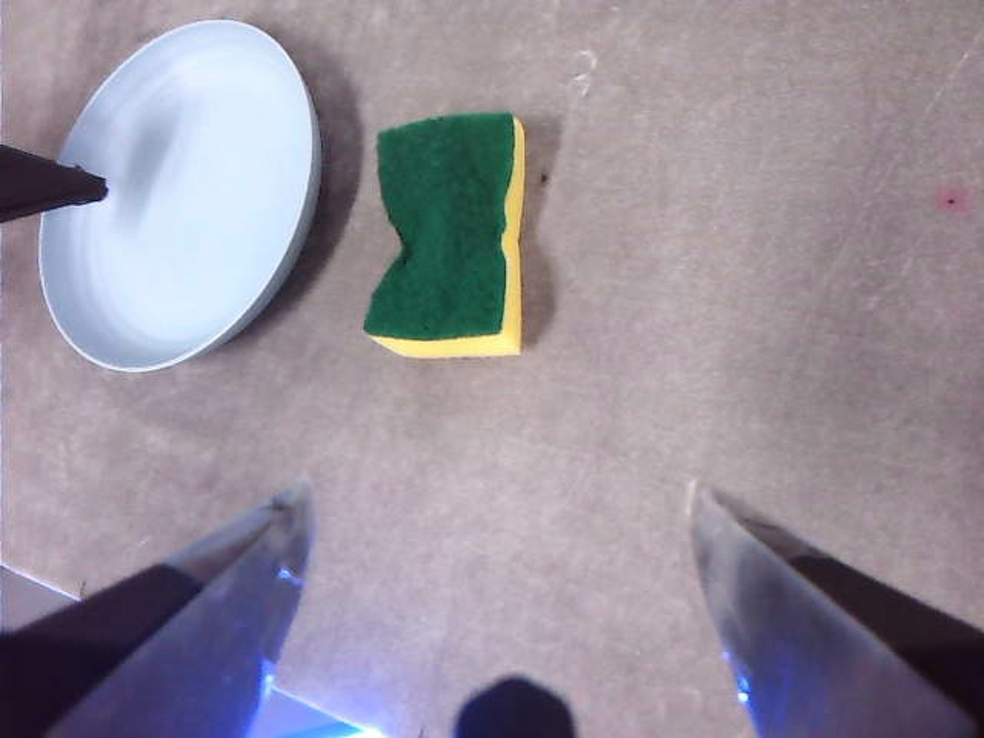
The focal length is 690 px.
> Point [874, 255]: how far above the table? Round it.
0.00 metres.
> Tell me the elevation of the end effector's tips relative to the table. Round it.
0.15 metres.
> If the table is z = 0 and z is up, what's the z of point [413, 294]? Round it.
0.03 metres.
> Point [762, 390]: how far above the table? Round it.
0.00 metres.
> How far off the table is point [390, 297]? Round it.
0.03 metres.
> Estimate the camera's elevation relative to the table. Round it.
0.28 metres.
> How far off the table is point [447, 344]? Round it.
0.03 metres.
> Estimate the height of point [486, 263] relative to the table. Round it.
0.03 metres.
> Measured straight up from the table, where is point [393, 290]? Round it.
0.03 metres.
